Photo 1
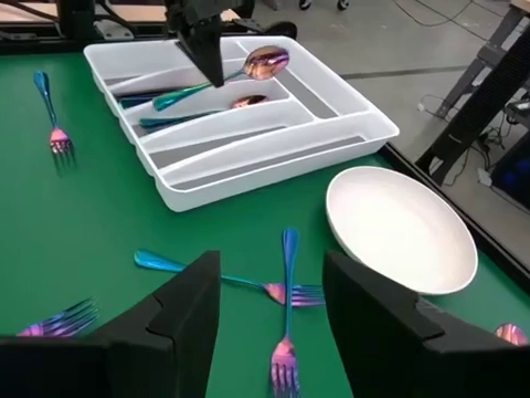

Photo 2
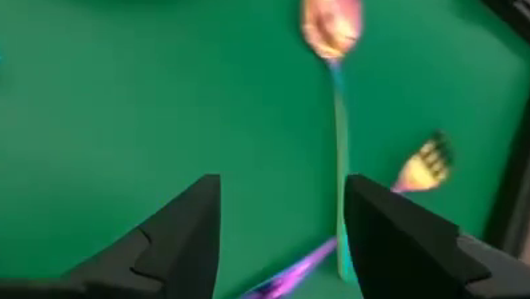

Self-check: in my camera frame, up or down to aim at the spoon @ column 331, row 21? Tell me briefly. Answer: Direction: up.
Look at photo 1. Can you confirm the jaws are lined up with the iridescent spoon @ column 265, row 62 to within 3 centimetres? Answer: no
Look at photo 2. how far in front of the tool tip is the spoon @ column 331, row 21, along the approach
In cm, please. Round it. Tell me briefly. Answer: Roughly 18 centimetres.
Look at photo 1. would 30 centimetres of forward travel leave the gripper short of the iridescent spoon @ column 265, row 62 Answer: yes
